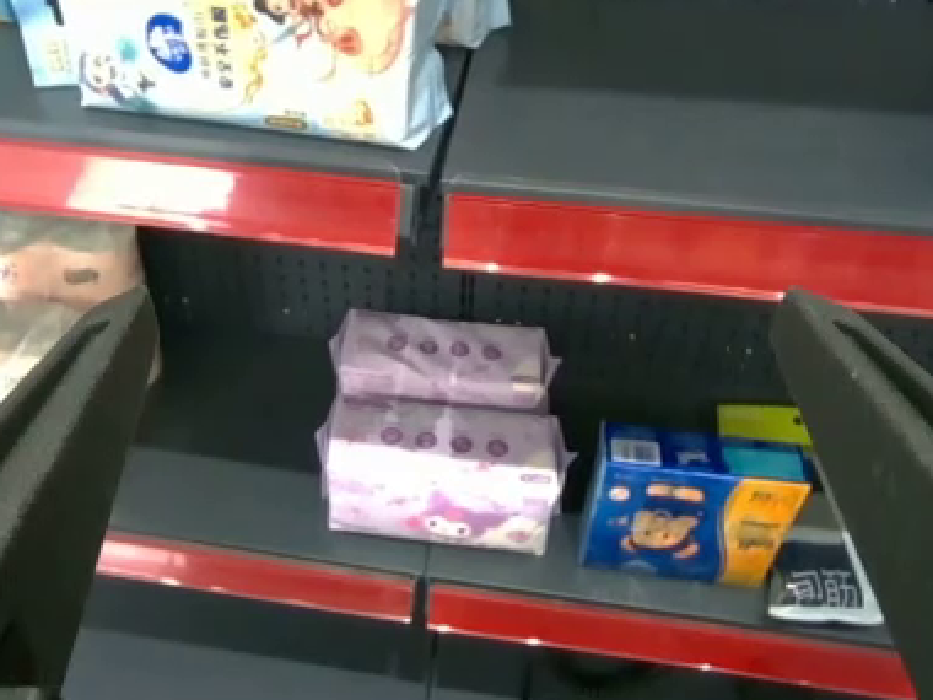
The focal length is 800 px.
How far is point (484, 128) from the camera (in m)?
0.465
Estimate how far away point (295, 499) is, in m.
0.747
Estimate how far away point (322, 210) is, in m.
0.428
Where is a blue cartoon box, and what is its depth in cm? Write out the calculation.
Location: (696, 494)
Edge pixels: (593, 493), (790, 518)
Size in pixels = sqrt((790 - 593)^2 + (518 - 493)^2) = 199 px
Real size: about 15.7 cm
Distance = focal length * real size / size in pixels = 800 * 15.7 / 199 = 63.1 cm
